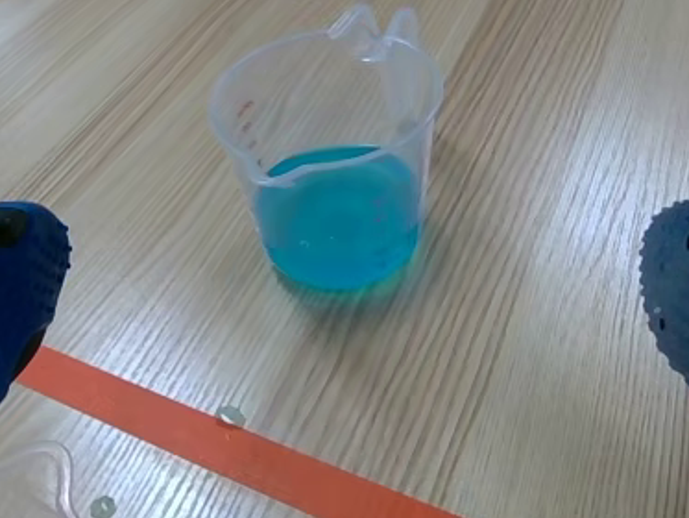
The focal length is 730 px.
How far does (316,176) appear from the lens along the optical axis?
0.900 ft

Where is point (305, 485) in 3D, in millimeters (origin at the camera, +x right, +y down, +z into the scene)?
(-15, 82, 271)

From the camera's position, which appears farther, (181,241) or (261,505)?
(181,241)

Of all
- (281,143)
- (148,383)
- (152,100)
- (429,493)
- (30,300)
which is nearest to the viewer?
(30,300)

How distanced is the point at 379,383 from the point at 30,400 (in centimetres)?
14.7

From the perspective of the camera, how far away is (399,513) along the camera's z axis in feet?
0.860

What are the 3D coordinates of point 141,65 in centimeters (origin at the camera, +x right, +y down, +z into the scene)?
(-13.6, -12.9, 46.9)

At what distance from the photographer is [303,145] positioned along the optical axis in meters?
0.353

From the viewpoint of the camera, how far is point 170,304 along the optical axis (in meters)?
0.333

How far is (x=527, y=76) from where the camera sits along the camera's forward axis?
0.420 m

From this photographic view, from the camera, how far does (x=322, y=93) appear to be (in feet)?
1.091

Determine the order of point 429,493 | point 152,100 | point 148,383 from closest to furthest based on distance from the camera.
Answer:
point 429,493, point 148,383, point 152,100

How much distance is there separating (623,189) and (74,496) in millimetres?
277

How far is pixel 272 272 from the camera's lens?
34.0 centimetres

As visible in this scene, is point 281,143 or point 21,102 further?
point 21,102

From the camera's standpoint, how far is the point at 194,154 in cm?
40.2

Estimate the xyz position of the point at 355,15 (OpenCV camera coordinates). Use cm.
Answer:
(0.5, -10.9, 31.9)

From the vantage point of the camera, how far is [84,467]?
28.2cm

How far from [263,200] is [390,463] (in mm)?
112

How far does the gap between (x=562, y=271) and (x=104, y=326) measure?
0.676ft

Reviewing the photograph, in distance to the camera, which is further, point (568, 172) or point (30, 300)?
point (568, 172)

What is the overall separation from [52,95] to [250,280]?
0.221 metres
